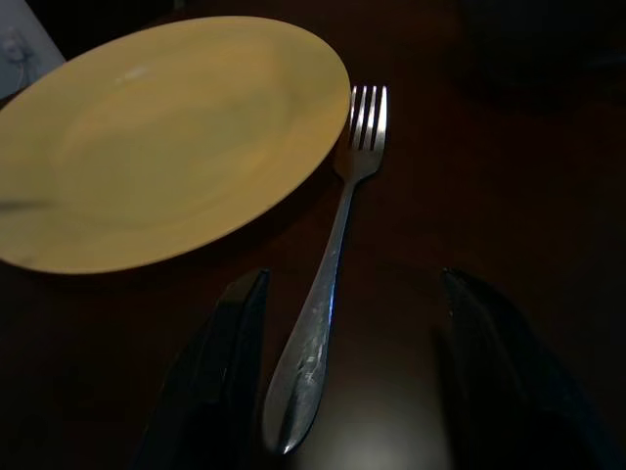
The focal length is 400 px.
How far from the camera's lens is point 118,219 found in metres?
0.180

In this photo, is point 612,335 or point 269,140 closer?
point 612,335

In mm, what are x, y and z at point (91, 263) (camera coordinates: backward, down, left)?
(-149, 13, 84)

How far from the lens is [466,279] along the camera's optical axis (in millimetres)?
92

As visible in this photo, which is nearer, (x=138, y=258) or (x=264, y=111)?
(x=138, y=258)

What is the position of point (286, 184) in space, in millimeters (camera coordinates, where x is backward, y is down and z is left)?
(-160, -19, 11)

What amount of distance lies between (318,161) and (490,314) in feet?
0.339

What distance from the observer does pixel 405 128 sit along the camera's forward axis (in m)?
0.189

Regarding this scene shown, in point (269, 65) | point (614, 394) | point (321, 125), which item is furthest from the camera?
point (269, 65)

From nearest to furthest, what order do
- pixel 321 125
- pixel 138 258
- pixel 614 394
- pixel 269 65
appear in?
pixel 614 394 → pixel 138 258 → pixel 321 125 → pixel 269 65

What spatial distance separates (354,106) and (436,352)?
0.135 meters

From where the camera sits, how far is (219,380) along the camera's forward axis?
6.7 cm

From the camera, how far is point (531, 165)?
16.2 centimetres

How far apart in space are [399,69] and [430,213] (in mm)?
110

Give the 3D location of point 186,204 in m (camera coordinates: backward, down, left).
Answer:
(-0.177, -0.012, 0.057)

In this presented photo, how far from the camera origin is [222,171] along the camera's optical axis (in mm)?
188

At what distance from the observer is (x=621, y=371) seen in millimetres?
106

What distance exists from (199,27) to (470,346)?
271 millimetres

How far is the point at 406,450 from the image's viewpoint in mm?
107

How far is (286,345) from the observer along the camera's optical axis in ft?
0.417

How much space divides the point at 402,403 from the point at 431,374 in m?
0.012

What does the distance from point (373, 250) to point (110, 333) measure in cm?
10.3

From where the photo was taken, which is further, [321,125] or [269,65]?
[269,65]
